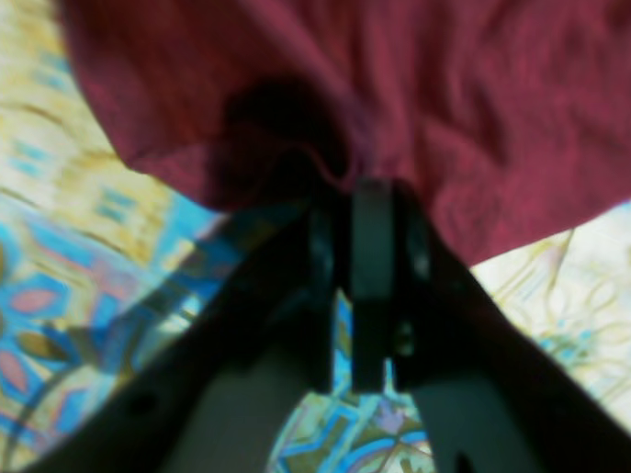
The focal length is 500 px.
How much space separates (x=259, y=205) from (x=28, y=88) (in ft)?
0.246

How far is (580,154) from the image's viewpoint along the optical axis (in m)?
0.131

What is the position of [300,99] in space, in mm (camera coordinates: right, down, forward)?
(-3, -37, 135)

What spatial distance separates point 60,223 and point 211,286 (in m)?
0.051

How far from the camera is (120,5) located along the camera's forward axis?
0.137 metres

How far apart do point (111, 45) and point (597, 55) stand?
0.423 ft

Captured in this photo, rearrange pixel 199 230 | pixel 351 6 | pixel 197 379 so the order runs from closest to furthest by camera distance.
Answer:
pixel 197 379 < pixel 351 6 < pixel 199 230

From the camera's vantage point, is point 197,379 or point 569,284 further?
point 569,284

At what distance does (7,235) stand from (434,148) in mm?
137

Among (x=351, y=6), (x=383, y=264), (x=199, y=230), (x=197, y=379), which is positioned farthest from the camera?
(x=199, y=230)

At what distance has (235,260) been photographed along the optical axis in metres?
0.161

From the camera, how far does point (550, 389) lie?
0.205 feet

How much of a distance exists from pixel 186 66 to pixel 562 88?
10.1 centimetres

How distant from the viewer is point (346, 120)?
133mm

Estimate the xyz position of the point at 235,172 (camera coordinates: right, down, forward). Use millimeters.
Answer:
(-22, -18, 144)

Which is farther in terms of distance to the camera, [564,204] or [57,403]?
[57,403]

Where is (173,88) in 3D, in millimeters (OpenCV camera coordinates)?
(-38, -40, 141)

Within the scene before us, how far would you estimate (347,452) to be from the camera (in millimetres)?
181

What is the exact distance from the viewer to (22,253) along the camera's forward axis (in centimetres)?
17.0

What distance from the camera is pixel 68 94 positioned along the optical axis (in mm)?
152

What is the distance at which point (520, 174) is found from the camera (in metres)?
0.134

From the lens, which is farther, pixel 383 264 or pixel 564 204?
pixel 564 204
